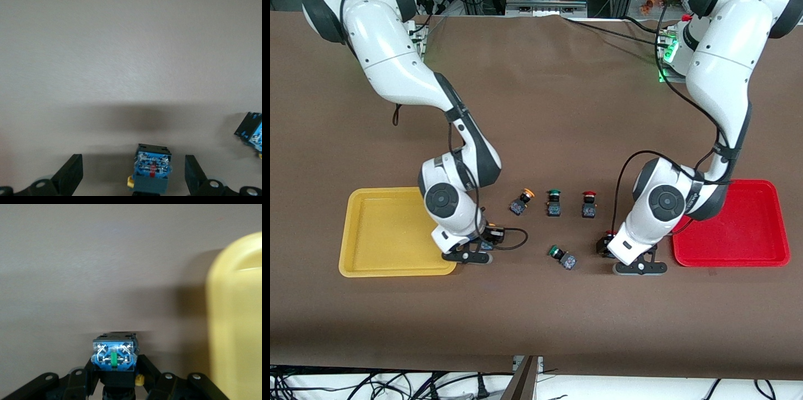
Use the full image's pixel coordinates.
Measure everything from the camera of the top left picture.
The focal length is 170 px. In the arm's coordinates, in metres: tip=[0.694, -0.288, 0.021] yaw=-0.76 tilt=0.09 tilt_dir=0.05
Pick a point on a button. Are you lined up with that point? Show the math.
Button: at (152, 167)
Where the gripper would land: (134, 154)
Error right in the image ~ 0.018 m
Error up in the image ~ -0.010 m
Image right, in the arm's axes = (cos(yaw), sin(yaw)) = (cos(-0.76), sin(-0.76)) = (0.725, -0.689)
Image up, in the arm's axes = (-sin(yaw), cos(yaw)) = (0.689, 0.725)
Move = error right * image right + error up * image up = 0.018 * (0.725, -0.689) + (-0.010) * (0.689, 0.725) = (0.006, -0.020) m
New position = tip + move = (0.694, -0.288) + (0.006, -0.020) = (0.700, -0.308) m
Distance to move = sqrt(0.006**2 + (-0.020)**2) = 0.021 m
Lined up (within 0.02 m)? 0.021 >= 0.02, so no
